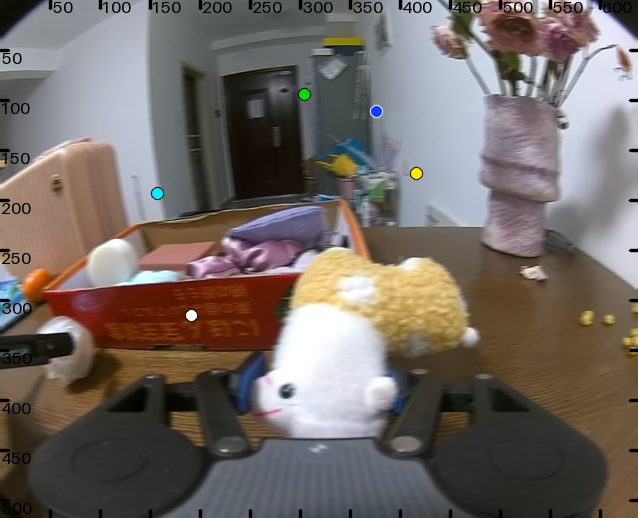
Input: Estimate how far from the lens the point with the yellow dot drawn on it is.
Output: 4.9 feet
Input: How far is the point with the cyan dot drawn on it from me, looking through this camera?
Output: 7.8 feet
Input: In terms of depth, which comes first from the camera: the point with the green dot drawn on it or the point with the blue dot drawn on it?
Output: The point with the blue dot drawn on it
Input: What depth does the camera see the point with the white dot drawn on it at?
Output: 0.7 feet
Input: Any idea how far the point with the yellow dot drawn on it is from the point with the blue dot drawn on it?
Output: 3.8 feet
